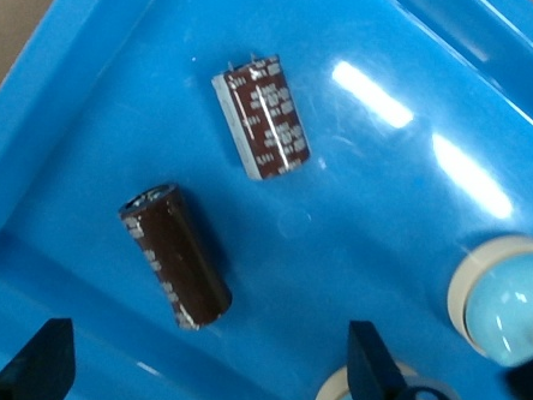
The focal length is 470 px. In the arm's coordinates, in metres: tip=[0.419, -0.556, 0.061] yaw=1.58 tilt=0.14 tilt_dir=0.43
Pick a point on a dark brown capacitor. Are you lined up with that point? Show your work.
Dark brown capacitor: pixel (175, 255)
Where the gripper would land: (211, 293)
Error right in the image ≈ -0.014 m
Error up in the image ≈ 0.019 m
Image right, in the arm's axes = (cos(yaw), sin(yaw)) = (cos(1.58), sin(1.58)) = (-0.009, 1.000)
Image up, in the arm's axes = (-sin(yaw), cos(yaw)) = (-1.000, -0.009)
Move = error right · image right + error up · image up = -0.014 · (-0.009, 1.000) + 0.019 · (-1.000, -0.009) = (-0.019, -0.014) m
Goal = tip + move = (0.419, -0.556) + (-0.019, -0.014) = (0.400, -0.570) m
Distance to move = √((-0.019)² + (-0.014)²) = 0.024 m
Lined up (within 0.02 m)? 0.024 ≥ 0.02, so no
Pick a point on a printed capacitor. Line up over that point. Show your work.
Printed capacitor: pixel (262, 115)
Where the gripper would land: (211, 293)
Error right in the image ≈ 0.023 m
Error up in the image ≈ 0.077 m
Image right, in the arm's axes = (cos(yaw), sin(yaw)) = (cos(1.58), sin(1.58)) = (-0.009, 1.000)
Image up, in the arm's axes = (-sin(yaw), cos(yaw)) = (-1.000, -0.009)
Move = error right · image right + error up · image up = 0.023 · (-0.009, 1.000) + 0.077 · (-1.000, -0.009) = (-0.077, 0.022) m
Goal = tip + move = (0.419, -0.556) + (-0.077, 0.022) = (0.342, -0.534) m
Distance to move = √((-0.077)² + 0.022²) = 0.080 m
Lined up before the move (within 0.02 m)? 0.080 ≥ 0.02, so no
